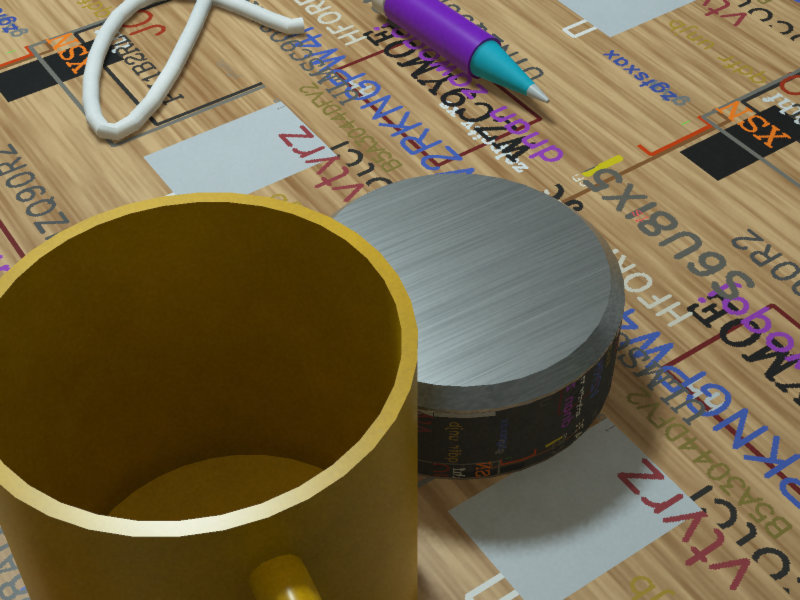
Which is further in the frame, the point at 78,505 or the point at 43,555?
the point at 78,505

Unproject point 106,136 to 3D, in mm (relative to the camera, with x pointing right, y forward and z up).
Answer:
(-96, 415, 53)

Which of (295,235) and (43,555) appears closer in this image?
(43,555)

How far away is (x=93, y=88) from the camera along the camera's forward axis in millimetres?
429

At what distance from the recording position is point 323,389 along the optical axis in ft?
0.97

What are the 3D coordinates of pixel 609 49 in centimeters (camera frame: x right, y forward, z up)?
(7.4, 45.1, 8.9)

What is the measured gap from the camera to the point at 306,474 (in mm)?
317

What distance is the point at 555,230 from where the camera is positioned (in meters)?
0.33

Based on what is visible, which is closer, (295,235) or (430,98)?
(295,235)

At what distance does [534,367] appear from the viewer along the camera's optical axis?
300mm

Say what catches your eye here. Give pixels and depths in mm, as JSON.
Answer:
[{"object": "marker", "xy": [459, 42], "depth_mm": 432}]

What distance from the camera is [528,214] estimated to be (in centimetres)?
33.8

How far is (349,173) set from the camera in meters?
0.41

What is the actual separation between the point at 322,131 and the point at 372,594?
207 millimetres

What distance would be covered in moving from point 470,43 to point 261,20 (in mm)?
81

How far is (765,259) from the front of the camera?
37.6 centimetres

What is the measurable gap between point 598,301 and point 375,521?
10.7cm

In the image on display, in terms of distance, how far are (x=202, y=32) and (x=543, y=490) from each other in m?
0.23
